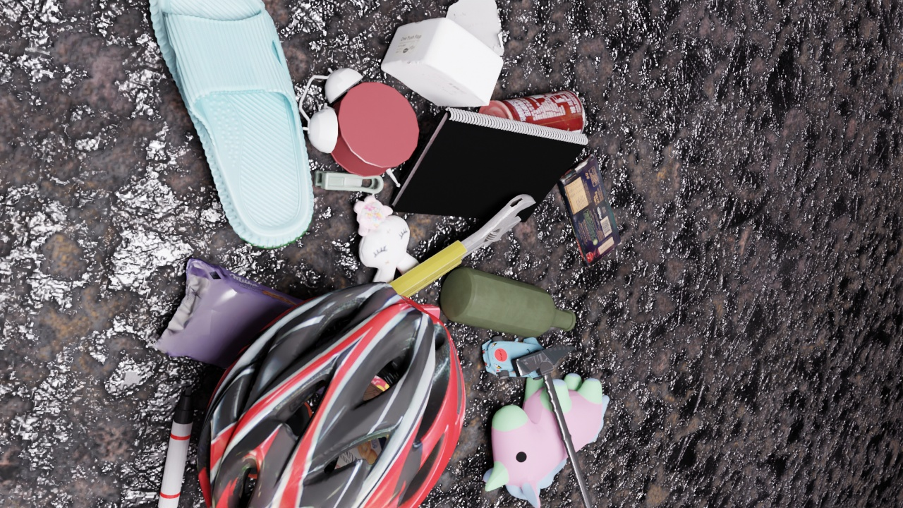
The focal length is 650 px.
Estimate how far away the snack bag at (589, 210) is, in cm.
93.8
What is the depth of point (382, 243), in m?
0.730
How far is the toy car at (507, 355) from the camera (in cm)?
89.1
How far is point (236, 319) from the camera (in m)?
0.652
